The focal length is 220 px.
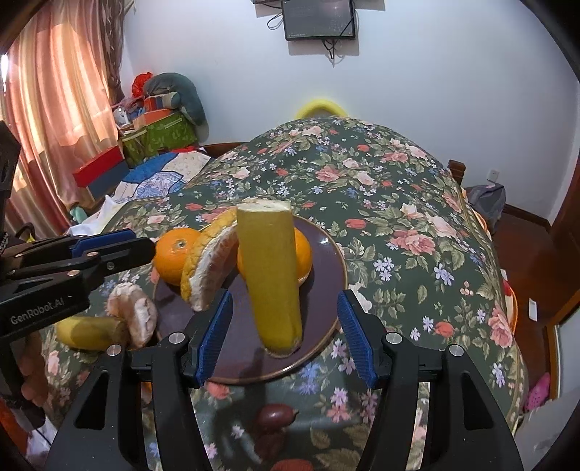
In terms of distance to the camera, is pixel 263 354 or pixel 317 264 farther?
pixel 317 264

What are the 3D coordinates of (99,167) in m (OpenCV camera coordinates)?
(-0.882, -0.349, 0.764)

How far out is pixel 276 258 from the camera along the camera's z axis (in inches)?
5.18

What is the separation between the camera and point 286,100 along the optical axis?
4.005 ft

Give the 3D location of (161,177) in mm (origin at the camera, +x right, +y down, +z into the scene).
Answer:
(-527, -270, 836)

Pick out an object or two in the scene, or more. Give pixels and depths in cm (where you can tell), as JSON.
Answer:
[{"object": "dark red fruit", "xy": [276, 416], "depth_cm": 11.5}, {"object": "bumpy yellow peel wedge", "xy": [208, 268], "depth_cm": 18.6}, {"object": "dark purple plate", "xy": [326, 268], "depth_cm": 20.2}, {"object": "yellow fruit", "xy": [87, 332]}, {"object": "peeled pale fruit", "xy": [134, 311], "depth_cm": 16.5}]

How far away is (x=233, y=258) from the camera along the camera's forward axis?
8.47 inches

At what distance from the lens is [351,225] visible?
0.27 meters

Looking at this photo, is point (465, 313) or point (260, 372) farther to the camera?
point (465, 313)

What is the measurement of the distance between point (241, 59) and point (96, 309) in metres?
1.53

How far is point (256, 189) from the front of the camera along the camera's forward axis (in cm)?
39.5

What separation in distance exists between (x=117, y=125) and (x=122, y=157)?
76.5 centimetres

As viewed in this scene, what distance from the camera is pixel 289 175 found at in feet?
1.35

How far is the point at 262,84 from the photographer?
3.874 feet

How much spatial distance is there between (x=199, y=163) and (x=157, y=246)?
0.81m

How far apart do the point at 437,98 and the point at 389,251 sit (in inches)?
51.34

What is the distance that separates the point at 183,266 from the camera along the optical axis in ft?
0.63

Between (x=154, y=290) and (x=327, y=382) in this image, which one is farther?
(x=154, y=290)
